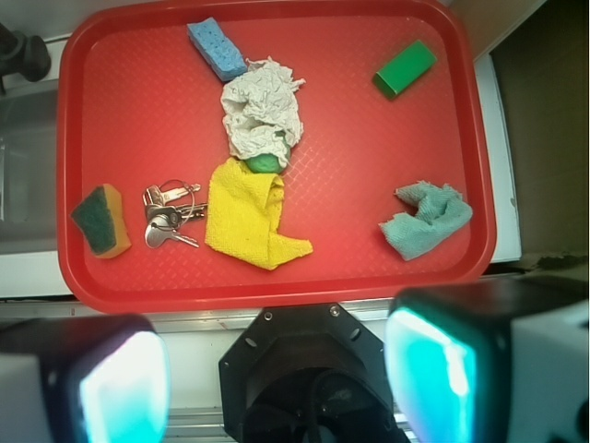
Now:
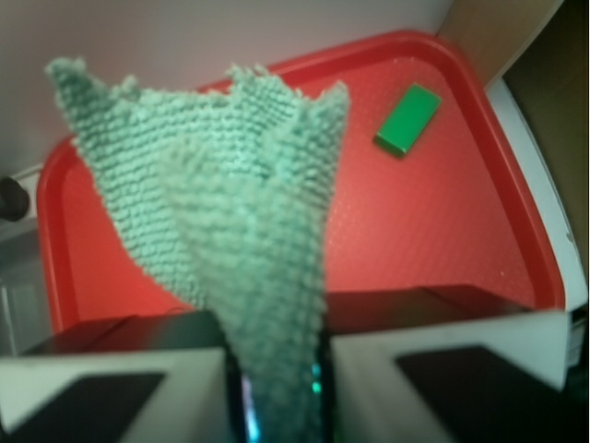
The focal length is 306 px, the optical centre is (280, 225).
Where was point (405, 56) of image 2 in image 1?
[416, 17]
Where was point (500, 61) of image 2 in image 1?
[491, 38]
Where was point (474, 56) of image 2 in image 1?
[472, 31]
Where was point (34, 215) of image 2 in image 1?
[54, 77]
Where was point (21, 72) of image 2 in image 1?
out of view
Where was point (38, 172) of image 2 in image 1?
[65, 39]
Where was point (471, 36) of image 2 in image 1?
[474, 13]
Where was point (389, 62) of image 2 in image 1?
[402, 18]
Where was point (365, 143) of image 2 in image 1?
[365, 80]
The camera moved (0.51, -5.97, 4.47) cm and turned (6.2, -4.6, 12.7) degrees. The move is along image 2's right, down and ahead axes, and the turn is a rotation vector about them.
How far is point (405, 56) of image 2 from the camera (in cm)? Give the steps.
In image 1: (416, 17)
Lens distortion: too large to triangulate
Depth ≈ 27.6 cm
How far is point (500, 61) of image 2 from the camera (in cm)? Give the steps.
In image 1: (491, 38)
Lens distortion: too large to triangulate
Depth ≈ 22.2 cm
